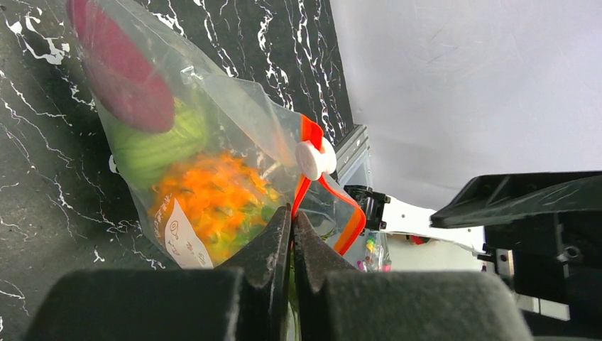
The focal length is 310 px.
The spot at (94, 258) sits deeper in the scene than the spot at (549, 275), by 8 cm.
From where the picture was taken, the spot at (94, 199) is about 31 cm away.
Looking through the camera, the spot at (134, 23) is about 21 cm away.
In terms of distance to the camera, between the spot at (262, 62) and the spot at (397, 35) the larger belongs to the spot at (397, 35).
The distance from the spot at (316, 28) to the spot at (94, 258) is 54 cm.
